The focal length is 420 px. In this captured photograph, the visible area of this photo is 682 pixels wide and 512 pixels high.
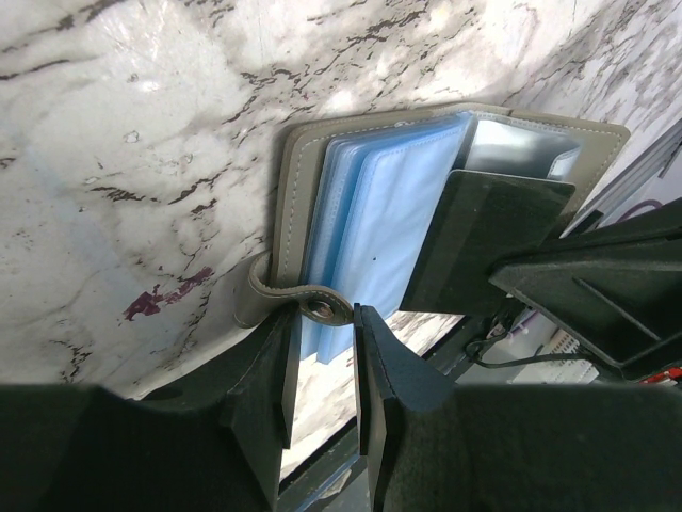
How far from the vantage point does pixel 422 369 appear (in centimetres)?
8.6

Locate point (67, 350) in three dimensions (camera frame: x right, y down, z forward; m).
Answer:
(-0.069, 0.022, 0.103)

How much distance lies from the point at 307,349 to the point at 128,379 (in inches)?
2.69

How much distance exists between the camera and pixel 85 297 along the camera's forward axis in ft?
0.321

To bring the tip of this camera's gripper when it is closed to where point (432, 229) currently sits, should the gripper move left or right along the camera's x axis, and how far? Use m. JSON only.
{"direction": "right", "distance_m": 0.044}

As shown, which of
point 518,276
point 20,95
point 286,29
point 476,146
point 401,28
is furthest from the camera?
point 518,276

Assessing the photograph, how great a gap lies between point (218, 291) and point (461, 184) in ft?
0.326

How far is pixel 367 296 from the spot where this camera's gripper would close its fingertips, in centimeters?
2.4

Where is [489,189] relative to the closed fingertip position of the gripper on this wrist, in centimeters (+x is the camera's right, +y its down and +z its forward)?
(6.5, -4.8, 1.8)

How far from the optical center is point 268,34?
0.090m

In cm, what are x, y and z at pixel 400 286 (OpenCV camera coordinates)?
(2.5, 1.1, 18.7)

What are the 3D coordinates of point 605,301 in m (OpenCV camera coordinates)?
(0.121, 0.019, 0.191)

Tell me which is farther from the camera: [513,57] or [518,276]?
[518,276]

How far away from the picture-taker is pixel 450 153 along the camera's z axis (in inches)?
5.86

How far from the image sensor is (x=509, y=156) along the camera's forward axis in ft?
0.539

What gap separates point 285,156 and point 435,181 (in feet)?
0.209

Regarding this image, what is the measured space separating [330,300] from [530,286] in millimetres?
108

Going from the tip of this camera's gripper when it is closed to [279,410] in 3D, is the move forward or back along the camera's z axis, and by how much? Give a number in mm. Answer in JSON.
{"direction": "back", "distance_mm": 44}

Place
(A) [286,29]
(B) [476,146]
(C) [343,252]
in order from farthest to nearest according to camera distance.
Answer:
(B) [476,146]
(C) [343,252]
(A) [286,29]

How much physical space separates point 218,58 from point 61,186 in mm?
40

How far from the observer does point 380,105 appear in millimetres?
128

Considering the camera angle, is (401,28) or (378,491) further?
(401,28)

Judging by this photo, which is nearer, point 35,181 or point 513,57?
point 35,181

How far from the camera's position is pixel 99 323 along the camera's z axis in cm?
10.5

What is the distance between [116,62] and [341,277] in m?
0.091

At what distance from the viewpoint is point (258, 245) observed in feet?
0.418

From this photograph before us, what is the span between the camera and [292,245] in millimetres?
130
